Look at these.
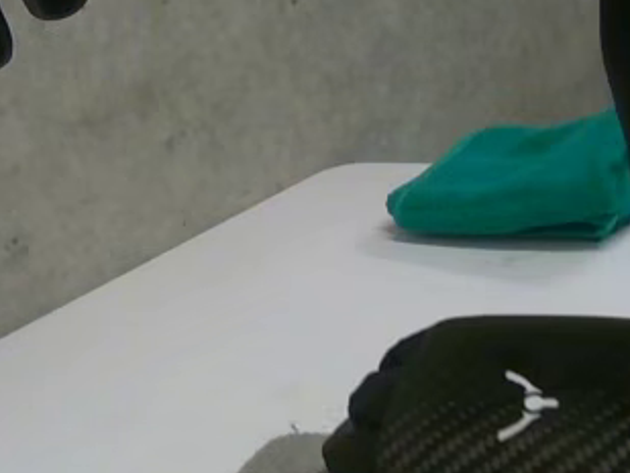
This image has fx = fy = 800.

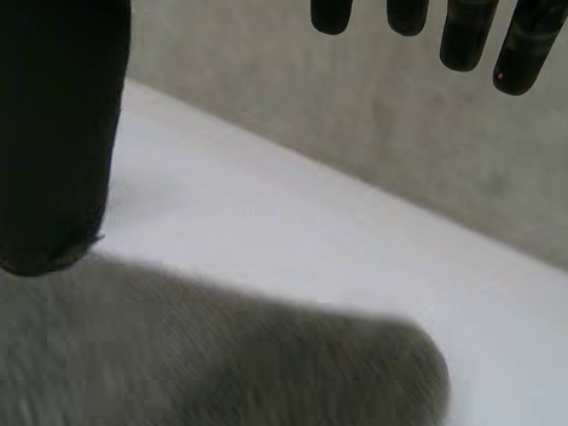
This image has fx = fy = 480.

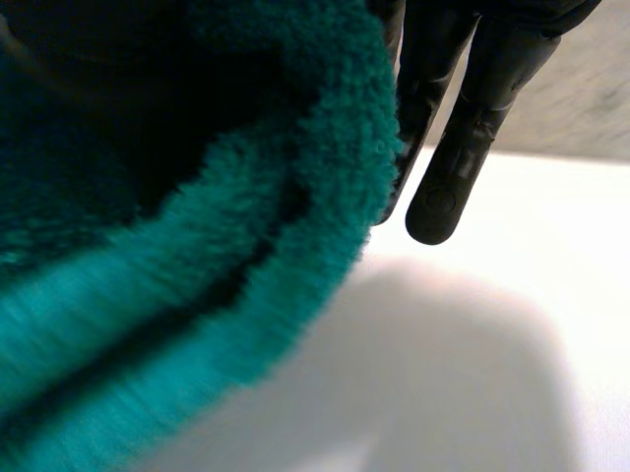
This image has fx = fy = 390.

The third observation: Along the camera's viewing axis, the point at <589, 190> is 34 cm out.
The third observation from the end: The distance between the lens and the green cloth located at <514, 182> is 62 cm.
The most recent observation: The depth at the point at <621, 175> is 40 cm.
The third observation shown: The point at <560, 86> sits 48 cm from the camera.
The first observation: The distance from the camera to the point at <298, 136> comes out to 99 cm.
